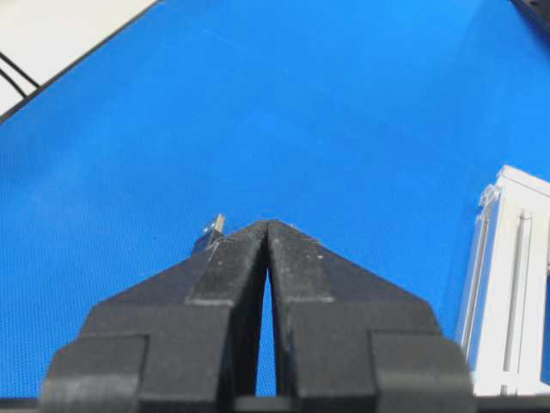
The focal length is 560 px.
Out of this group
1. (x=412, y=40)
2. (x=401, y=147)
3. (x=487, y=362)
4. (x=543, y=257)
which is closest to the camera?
(x=487, y=362)

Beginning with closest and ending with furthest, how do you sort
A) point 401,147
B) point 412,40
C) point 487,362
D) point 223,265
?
1. point 223,265
2. point 487,362
3. point 401,147
4. point 412,40

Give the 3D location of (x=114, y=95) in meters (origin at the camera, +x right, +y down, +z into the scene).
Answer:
(-0.091, -0.069, 0.326)

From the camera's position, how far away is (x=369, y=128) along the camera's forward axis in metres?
0.358

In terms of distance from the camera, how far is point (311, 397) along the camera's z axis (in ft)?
0.210

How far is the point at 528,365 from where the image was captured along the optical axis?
0.239 meters

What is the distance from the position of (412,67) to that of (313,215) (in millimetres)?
177

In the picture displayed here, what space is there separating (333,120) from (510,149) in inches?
4.90

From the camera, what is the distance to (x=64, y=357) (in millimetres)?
67

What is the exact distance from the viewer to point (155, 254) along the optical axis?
0.264m

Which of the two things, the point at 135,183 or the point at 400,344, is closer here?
the point at 400,344

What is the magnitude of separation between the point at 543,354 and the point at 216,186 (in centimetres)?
18.6

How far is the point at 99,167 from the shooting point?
0.949ft

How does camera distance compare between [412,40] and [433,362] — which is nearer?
[433,362]

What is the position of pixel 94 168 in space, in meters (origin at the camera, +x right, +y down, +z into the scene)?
(-0.091, -0.024, 0.288)

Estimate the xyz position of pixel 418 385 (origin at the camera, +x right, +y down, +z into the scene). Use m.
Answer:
(0.017, 0.020, 0.065)

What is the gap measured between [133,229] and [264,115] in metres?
0.117

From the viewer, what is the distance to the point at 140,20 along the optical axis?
378 millimetres

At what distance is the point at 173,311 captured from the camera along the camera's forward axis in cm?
7.7

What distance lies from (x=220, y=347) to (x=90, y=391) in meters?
0.016

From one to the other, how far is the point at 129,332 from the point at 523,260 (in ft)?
0.814

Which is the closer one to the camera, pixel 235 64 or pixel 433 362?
pixel 433 362

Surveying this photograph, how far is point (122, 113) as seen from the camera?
31.8cm
